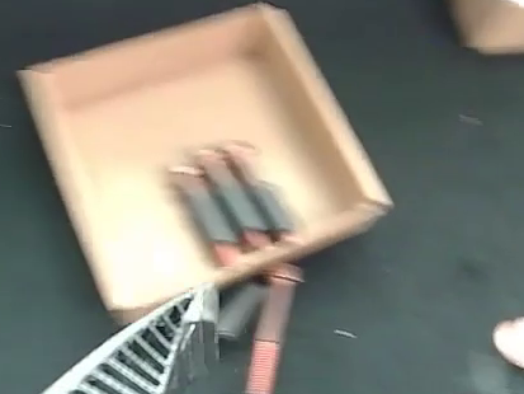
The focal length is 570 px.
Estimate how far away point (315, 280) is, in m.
0.34
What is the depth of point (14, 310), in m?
0.30
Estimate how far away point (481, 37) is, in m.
0.40
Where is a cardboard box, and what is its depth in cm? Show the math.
Pixel: (121, 109)
Edges: (166, 30), (253, 273)
Apparent span = sqrt((253 - 166)^2 + (273 - 30)^2) = 258 px
Actual span ≈ 15.0 cm
Depth = focal length * actual span / apparent span = 570 * 15.0 / 258 = 33.1 cm
